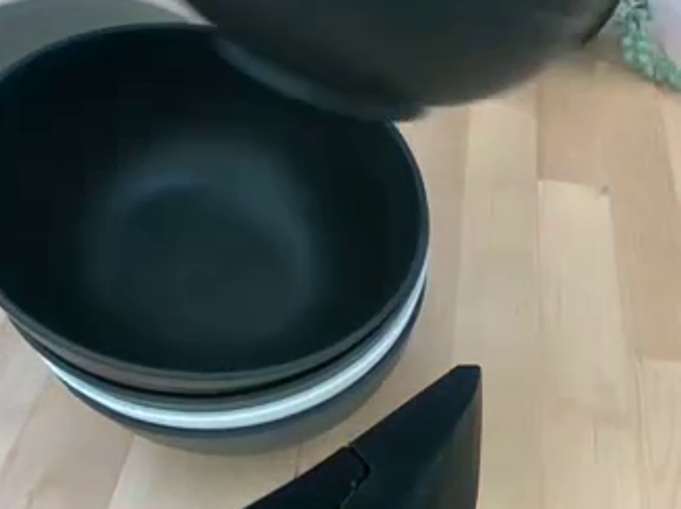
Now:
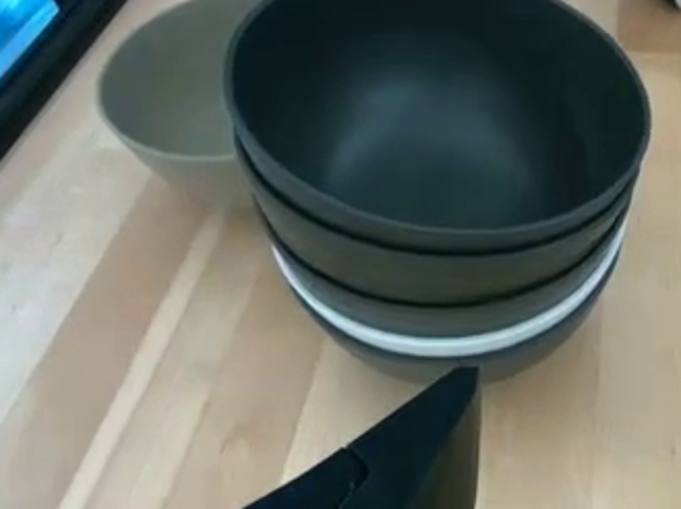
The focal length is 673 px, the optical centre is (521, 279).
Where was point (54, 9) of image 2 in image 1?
out of view
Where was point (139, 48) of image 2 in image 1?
out of view
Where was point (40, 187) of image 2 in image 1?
out of view
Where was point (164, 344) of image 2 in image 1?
out of view
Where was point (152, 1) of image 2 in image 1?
out of view
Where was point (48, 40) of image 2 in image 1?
out of view
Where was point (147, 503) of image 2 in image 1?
out of view
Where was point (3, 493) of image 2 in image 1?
out of view
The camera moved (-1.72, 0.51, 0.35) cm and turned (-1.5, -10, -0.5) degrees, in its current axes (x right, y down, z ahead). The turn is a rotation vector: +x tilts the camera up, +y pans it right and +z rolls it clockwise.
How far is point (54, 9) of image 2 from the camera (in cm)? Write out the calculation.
Match in image 1: out of view, so can't triangulate
Estimated depth ≈ 49.4 cm
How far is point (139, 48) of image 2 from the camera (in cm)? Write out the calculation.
Match in image 1: out of view, so can't triangulate
Estimated depth ≈ 37.4 cm
